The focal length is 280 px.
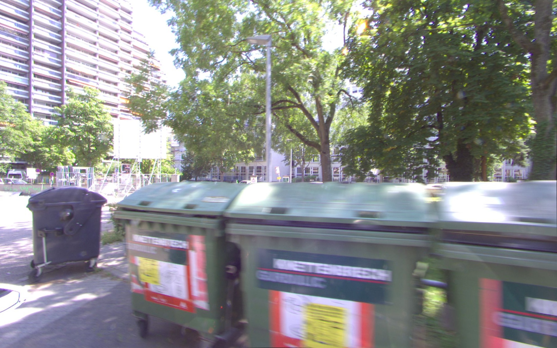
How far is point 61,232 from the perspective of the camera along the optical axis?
4513 mm

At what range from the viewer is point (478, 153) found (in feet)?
39.2

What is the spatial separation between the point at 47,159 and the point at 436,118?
55.7 metres

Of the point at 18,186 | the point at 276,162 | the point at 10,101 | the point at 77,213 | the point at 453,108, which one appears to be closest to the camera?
the point at 77,213

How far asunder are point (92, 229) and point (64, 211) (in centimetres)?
51

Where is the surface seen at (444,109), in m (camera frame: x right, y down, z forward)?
(8.75, -3.55, 15.01)

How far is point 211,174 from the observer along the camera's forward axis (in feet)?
201

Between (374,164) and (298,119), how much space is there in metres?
4.93

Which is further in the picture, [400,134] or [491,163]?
[491,163]

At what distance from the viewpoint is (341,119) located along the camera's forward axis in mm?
19342

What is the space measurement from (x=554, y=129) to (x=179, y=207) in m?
10.2

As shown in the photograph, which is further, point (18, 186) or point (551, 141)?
point (18, 186)

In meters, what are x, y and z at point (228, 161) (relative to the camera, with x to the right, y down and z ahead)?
(-8.39, -2.90, 47.50)

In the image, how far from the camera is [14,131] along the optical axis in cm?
3140

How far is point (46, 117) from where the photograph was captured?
65966 millimetres

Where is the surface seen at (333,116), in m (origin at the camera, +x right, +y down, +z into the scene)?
(2.51, -2.78, 13.13)

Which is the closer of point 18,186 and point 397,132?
point 397,132

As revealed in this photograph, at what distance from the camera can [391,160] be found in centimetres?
1492

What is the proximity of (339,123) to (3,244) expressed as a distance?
685 inches

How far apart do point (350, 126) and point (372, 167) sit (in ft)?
19.6

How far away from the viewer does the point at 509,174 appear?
59736mm

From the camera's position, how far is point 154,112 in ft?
30.0

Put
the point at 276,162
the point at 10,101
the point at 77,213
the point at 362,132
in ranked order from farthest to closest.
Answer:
the point at 276,162 > the point at 10,101 > the point at 362,132 > the point at 77,213
